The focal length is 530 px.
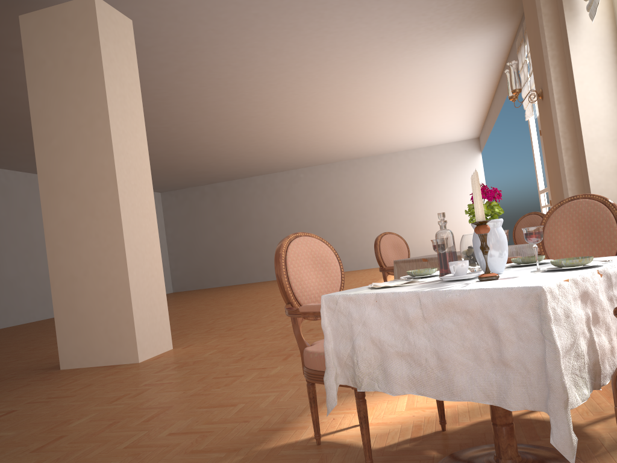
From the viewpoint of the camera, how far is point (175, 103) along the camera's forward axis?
33.6 feet

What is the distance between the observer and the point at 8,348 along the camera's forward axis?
8128 mm

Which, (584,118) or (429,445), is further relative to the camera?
(584,118)

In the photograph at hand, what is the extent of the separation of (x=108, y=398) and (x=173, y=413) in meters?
0.87

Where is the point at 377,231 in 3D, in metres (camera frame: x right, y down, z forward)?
(2.48, -0.22, 19.18)

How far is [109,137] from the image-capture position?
17.0 feet

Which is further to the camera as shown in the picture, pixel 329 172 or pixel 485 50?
pixel 329 172

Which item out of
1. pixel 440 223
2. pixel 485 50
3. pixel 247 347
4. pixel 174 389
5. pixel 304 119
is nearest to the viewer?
pixel 440 223

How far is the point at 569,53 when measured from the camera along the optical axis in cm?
426

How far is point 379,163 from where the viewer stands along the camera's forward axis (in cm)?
1916

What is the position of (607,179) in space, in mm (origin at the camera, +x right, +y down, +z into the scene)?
(2329, -457, 4168)

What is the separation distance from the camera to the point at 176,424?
290 cm

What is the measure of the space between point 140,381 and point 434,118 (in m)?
12.1

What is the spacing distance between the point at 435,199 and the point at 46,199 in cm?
1510

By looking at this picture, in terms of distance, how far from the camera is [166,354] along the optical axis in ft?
17.9

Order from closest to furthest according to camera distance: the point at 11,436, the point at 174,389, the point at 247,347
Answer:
1. the point at 11,436
2. the point at 174,389
3. the point at 247,347

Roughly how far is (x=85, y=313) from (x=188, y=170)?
1257 cm

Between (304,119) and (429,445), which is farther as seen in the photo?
(304,119)

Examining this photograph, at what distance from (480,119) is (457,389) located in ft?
49.5

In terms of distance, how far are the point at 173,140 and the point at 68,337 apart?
27.8ft

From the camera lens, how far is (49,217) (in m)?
5.37

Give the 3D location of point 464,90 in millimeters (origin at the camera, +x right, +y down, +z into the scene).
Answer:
(3510, -3318, 11994)

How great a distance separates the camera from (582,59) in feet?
13.8
